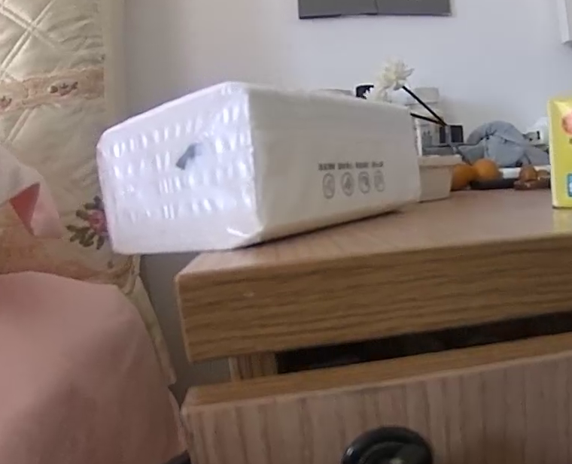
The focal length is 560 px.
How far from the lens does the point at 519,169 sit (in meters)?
0.466

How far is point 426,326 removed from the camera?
0.152 metres

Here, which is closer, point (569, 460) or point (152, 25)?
point (569, 460)

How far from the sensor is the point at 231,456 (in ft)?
0.401

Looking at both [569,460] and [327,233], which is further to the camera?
[327,233]

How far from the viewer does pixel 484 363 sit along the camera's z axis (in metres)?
0.124

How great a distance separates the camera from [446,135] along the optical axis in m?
0.518

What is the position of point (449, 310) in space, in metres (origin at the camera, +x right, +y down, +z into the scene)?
(0.046, 0.022, 0.151)

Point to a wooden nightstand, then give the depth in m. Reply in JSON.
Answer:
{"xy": [528, 264], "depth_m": 0.150}

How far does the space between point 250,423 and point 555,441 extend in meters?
0.076

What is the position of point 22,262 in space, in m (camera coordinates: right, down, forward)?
(-0.232, 0.018, 0.449)

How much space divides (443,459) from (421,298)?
0.046 m

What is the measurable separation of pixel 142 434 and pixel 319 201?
0.639ft

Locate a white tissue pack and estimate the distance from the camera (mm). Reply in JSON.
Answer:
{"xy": [257, 174], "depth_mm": 185}

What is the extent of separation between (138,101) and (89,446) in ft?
1.351

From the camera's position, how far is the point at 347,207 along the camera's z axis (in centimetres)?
22.7

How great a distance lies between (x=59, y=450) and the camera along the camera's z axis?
0.726 feet

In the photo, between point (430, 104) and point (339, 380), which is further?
point (430, 104)

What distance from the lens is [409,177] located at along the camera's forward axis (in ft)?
0.907
